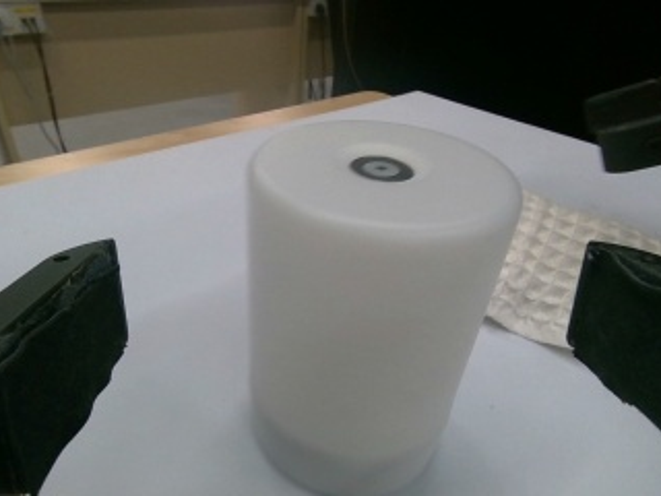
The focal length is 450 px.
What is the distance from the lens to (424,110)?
1.899ft

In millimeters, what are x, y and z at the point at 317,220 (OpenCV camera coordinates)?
(-4, -8, 122)

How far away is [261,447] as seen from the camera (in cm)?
18.8

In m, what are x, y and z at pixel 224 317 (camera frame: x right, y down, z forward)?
(-0.060, 0.039, 0.251)

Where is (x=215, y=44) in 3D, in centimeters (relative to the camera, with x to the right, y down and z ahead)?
(-42.3, -75.0, 162.2)

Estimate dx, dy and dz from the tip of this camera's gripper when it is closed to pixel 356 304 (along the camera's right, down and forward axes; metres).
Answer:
(0.006, 0.009, 0.015)

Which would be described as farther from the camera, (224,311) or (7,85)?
(7,85)

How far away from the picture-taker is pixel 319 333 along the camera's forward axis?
0.138 meters

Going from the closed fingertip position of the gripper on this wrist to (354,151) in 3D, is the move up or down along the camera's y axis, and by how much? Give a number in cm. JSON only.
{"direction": "up", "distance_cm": 4.0}

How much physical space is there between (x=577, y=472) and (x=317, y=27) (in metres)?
1.949

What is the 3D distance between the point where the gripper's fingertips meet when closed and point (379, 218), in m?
0.021

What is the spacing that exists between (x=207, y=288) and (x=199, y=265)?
0.077 ft

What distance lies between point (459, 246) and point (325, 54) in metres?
1.993

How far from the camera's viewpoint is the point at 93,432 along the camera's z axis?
186 millimetres

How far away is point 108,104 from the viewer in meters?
1.497

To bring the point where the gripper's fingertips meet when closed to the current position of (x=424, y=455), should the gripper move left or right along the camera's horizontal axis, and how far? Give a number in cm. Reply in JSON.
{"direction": "right", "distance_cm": 3.5}

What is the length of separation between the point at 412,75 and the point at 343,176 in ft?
3.995

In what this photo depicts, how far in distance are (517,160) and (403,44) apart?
0.898 meters

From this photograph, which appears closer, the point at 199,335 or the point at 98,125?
the point at 199,335

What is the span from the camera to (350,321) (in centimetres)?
13.2

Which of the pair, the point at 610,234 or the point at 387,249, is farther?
the point at 610,234

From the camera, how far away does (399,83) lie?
51.37 inches

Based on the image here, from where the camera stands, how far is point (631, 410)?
0.222m

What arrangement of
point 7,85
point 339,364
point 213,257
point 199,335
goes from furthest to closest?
point 7,85
point 213,257
point 199,335
point 339,364

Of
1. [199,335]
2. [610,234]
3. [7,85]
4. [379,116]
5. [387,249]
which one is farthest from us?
[7,85]

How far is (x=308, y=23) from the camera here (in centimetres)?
182.2

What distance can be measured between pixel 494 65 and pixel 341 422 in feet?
3.431
